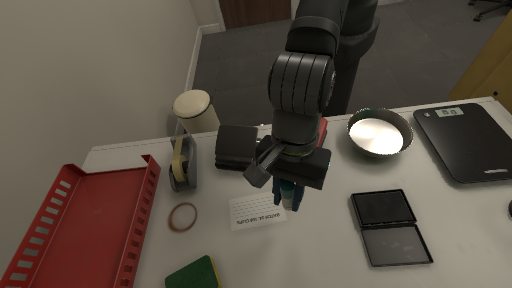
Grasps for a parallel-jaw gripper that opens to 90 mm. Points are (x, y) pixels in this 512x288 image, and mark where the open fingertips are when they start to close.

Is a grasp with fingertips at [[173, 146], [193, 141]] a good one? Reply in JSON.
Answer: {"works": false, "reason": "off_balance"}

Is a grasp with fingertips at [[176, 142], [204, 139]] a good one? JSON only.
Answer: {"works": false, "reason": "off_balance"}

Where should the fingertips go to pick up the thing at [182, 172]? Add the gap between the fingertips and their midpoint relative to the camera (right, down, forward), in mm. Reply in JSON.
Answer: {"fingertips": [[169, 160], [199, 157]], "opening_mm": 83, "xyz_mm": [-188, 39, 587]}

